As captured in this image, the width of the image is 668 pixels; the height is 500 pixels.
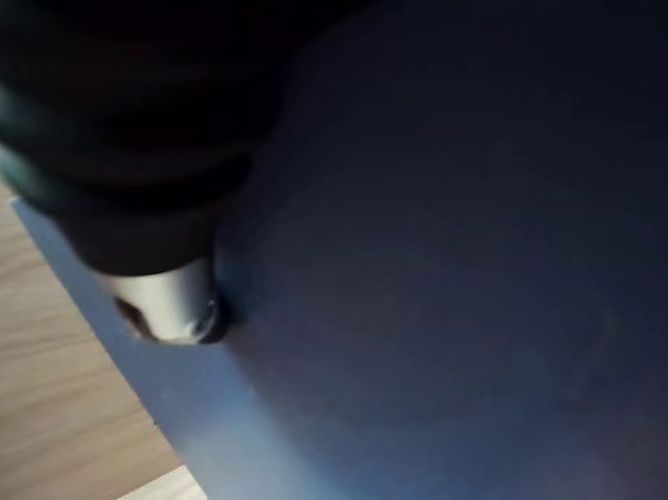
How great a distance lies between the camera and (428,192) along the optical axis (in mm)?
56

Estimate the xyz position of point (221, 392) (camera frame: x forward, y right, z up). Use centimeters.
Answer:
(10.9, -3.8, -4.8)

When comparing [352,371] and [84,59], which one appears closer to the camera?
[84,59]

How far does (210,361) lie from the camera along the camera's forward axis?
0.337 ft

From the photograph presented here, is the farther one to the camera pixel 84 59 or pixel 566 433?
pixel 566 433

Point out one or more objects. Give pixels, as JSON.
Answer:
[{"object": "blue folder", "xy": [440, 261]}]

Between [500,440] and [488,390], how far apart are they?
0.015 m

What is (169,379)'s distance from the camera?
13.2 centimetres

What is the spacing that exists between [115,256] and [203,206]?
22 millimetres

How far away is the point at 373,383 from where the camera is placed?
0.245 feet

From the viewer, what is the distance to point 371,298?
2.65 inches

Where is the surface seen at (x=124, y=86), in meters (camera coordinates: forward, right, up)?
(0.047, -0.029, 0.023)

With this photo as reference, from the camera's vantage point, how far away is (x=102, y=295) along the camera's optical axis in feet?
0.409

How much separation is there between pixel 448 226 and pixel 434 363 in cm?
2.8

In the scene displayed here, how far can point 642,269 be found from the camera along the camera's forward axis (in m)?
0.046

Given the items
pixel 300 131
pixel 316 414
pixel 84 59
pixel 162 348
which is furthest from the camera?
pixel 162 348

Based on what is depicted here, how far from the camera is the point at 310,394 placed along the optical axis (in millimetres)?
86

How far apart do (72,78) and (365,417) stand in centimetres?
8.5
